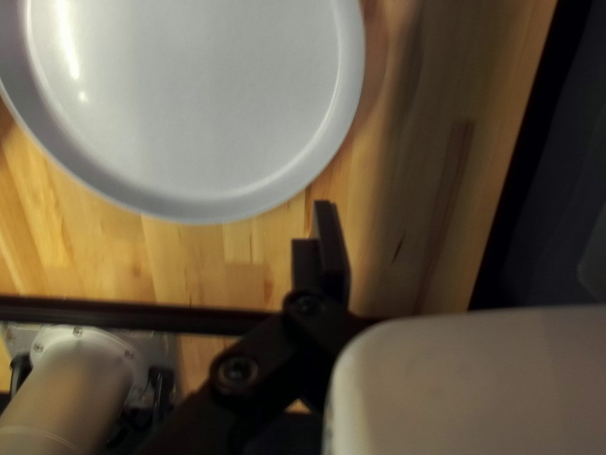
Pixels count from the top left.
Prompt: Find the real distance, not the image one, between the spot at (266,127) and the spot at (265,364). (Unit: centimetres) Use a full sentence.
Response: From the spot at (266,127) to the spot at (265,364) it is 25.9 cm.

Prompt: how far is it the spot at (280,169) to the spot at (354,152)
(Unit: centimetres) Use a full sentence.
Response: The spot at (354,152) lies at a distance from the spot at (280,169) of about 5.8 cm.

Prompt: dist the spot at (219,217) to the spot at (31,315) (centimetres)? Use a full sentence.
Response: The real-world distance between the spot at (219,217) and the spot at (31,315) is approximately 23.8 cm.

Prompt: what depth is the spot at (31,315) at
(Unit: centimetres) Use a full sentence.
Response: From the look of it, the spot at (31,315) is 43.0 cm from the camera.

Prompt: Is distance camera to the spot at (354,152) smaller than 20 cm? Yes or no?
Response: no

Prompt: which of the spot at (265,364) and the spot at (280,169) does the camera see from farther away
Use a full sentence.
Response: Ranking the spot at (265,364) and the spot at (280,169) by depth, the farther comes out as the spot at (280,169).

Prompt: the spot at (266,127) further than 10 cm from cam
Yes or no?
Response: yes

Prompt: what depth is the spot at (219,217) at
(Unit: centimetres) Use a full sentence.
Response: The z-distance from the camera to the spot at (219,217) is 35.2 cm.

